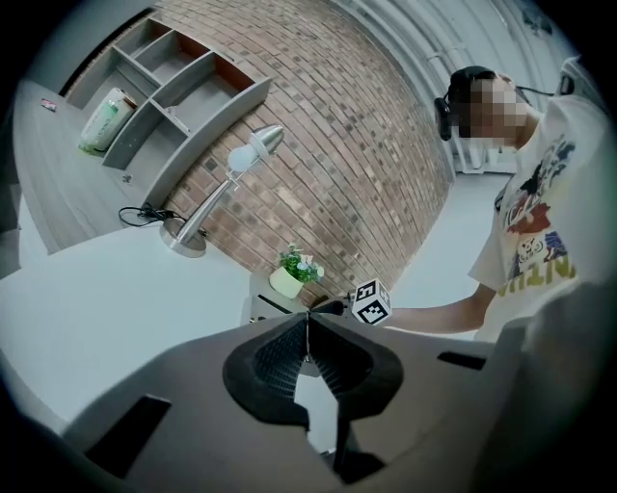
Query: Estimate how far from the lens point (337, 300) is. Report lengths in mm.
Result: It's roughly 387 mm from the lens.
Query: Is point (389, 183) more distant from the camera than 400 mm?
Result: yes
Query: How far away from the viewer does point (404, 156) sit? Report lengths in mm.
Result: It's 758 mm away.
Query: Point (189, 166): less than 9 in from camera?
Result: no
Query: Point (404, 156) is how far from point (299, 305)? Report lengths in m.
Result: approx 1.072 m
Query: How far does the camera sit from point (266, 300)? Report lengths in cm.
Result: I'd say 41.4 cm.
